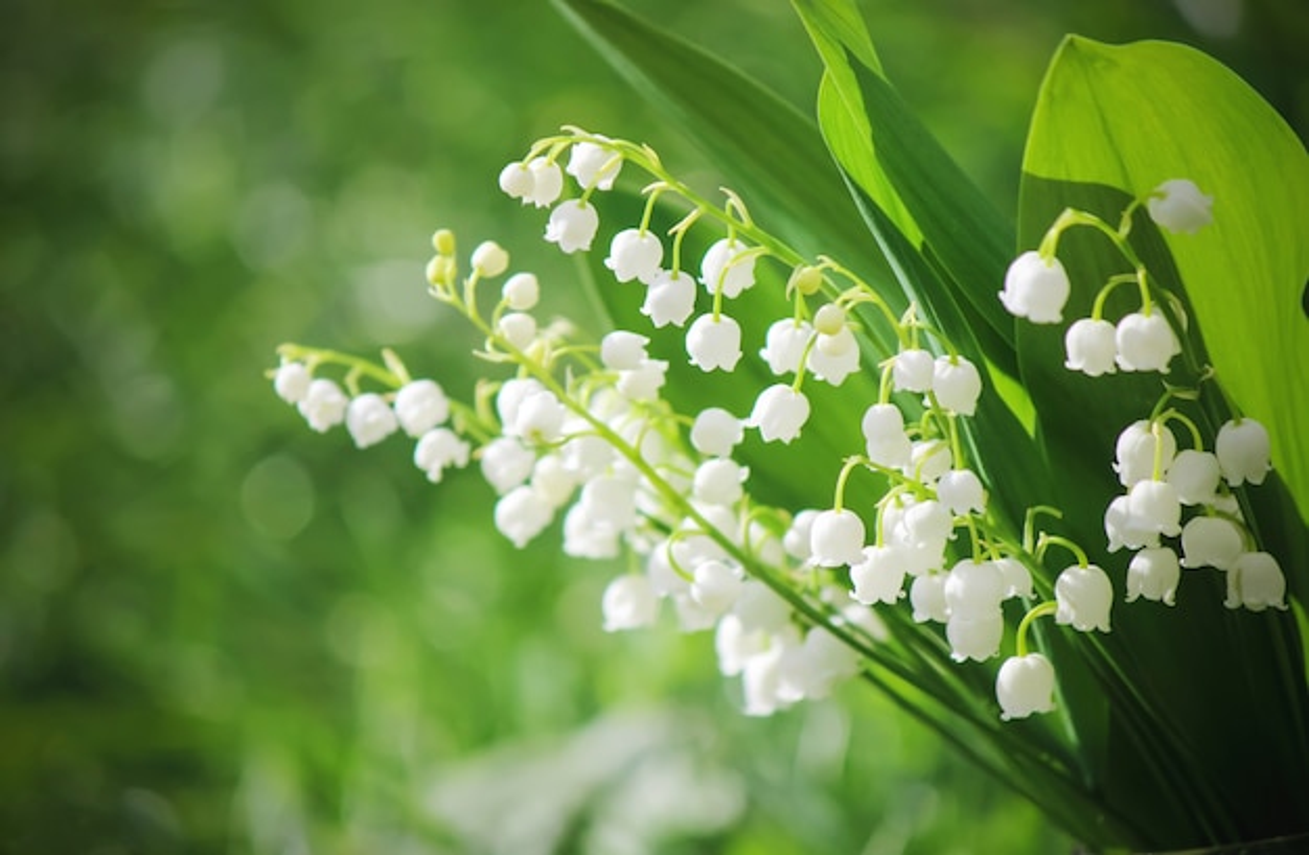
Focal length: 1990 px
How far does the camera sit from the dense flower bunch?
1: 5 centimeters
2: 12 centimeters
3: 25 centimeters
3: 25 centimeters
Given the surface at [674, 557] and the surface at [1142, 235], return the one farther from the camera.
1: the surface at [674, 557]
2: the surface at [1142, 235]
1: the surface at [674, 557]
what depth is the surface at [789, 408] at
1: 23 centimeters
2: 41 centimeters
1: 23 centimeters
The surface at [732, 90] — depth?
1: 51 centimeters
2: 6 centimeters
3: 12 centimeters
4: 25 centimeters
4: 25 centimeters
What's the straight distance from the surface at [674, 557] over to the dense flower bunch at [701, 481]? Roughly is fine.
2 centimeters
